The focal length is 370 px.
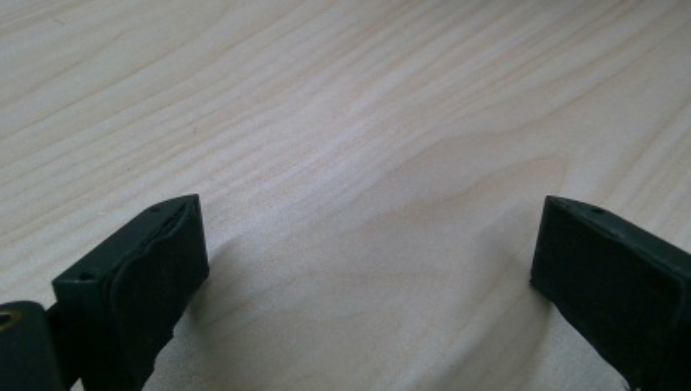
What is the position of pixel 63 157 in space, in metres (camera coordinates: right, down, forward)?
(-0.090, -0.012, 0.115)

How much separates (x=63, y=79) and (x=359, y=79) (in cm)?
10.6

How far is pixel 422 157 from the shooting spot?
0.12m

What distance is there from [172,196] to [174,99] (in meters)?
0.04

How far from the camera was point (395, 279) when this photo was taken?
9.9 cm

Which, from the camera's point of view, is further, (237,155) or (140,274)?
(237,155)

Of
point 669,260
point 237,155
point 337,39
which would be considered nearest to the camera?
point 669,260

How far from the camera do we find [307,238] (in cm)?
10.4

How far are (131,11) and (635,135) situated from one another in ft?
0.63

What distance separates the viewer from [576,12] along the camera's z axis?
14.8cm

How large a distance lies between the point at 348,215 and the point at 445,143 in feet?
0.13

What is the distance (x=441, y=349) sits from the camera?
92mm

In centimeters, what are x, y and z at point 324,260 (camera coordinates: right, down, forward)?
(-0.6, 1.8, 10.1)

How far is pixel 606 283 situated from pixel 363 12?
126mm

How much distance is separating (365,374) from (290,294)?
2.7cm

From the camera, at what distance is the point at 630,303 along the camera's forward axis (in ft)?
0.21

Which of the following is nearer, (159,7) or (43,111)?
(43,111)

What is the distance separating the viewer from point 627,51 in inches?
5.46

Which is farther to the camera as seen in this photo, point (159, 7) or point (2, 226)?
point (159, 7)

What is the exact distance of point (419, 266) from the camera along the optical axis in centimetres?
10.1

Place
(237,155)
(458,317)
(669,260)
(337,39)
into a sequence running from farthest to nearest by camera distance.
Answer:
1. (337,39)
2. (237,155)
3. (458,317)
4. (669,260)

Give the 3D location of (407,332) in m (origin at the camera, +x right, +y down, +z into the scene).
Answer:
(0.016, 0.035, 0.094)

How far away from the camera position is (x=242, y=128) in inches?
4.75
